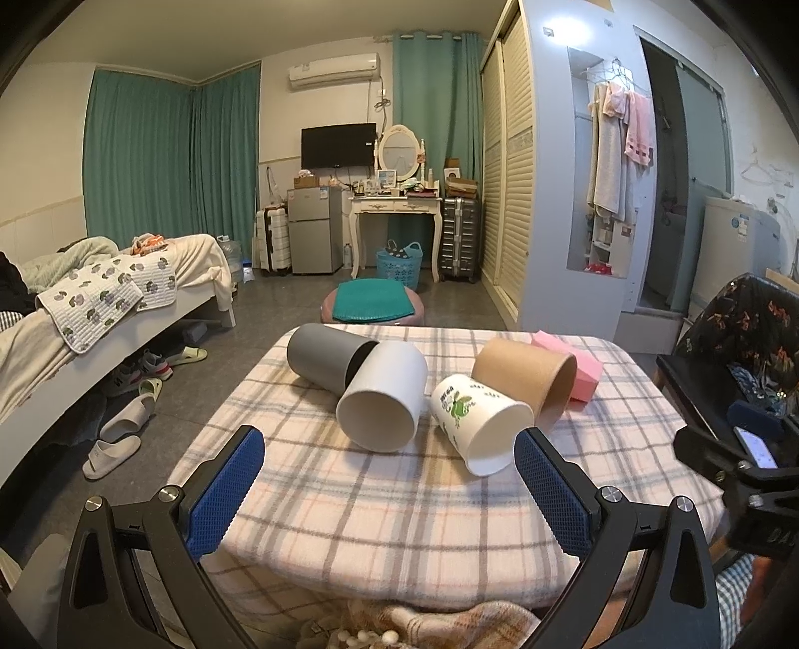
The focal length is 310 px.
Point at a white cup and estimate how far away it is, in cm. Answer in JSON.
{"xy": [481, 420], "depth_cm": 21.7}
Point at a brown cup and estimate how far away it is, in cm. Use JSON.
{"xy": [539, 377], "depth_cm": 24.5}
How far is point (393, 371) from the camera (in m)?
0.269
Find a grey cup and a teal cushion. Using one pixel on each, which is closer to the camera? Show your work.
Grey cup: pixel (325, 354), depth ≈ 31.9 cm
Teal cushion: pixel (362, 300), depth ≈ 74.3 cm
Comparison: 31.9 < 74.3
Answer: grey cup
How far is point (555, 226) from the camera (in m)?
1.182
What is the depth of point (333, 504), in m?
0.215
